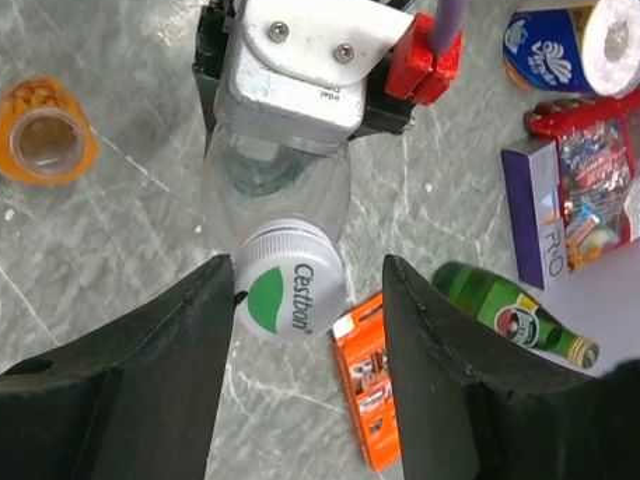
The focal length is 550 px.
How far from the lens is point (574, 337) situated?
0.511 metres

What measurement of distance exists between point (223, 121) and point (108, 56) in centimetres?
28.1

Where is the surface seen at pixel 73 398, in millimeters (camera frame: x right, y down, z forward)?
(-26, 17, 60)

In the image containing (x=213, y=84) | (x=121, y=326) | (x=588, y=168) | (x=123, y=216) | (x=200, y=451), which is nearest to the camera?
(x=121, y=326)

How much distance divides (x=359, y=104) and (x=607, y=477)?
13.5cm

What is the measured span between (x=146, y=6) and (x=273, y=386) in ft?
1.212

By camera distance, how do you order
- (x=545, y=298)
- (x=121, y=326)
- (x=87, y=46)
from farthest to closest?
1. (x=545, y=298)
2. (x=87, y=46)
3. (x=121, y=326)

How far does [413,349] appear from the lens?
9.4 cm

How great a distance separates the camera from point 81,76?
1.287ft

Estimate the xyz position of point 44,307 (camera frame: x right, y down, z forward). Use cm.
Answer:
(-21.1, 5.1, 42.6)

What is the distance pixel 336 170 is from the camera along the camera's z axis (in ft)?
0.634

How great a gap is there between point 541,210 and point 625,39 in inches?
8.09

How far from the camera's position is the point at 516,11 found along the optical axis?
0.587m

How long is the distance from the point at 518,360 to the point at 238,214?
0.130 m

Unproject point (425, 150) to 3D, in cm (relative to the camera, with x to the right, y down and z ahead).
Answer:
(11.1, -9.5, 57.9)

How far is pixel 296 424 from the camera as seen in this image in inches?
23.33

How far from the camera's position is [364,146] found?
53.7 cm

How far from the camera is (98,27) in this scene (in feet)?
1.274

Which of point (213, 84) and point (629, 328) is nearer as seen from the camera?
point (213, 84)

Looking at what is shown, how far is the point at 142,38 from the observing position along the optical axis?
40.5 centimetres

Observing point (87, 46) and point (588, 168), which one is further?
point (588, 168)

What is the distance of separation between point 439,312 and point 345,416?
555mm

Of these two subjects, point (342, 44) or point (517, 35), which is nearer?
point (342, 44)
